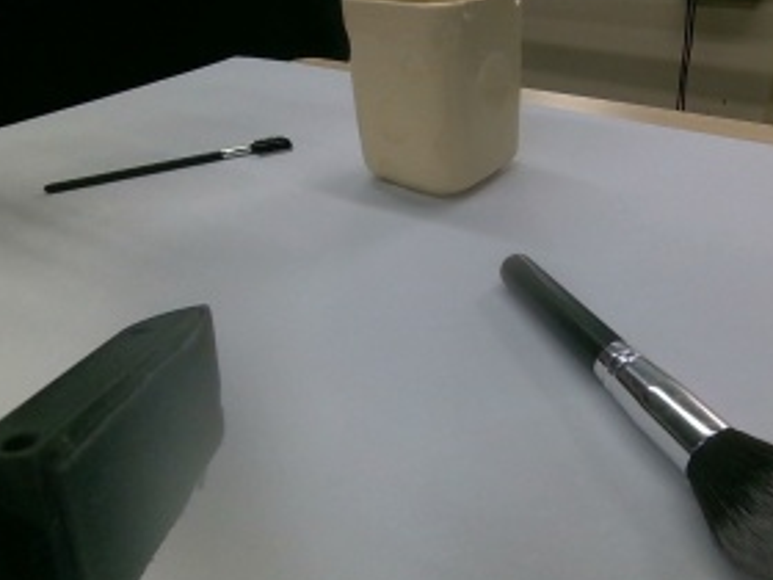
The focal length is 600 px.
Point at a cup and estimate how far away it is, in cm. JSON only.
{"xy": [434, 26], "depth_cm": 29.9}
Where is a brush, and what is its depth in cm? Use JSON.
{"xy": [768, 495], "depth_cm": 15.5}
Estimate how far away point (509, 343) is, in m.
0.247
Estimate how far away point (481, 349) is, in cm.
24.5
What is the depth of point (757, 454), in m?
0.163
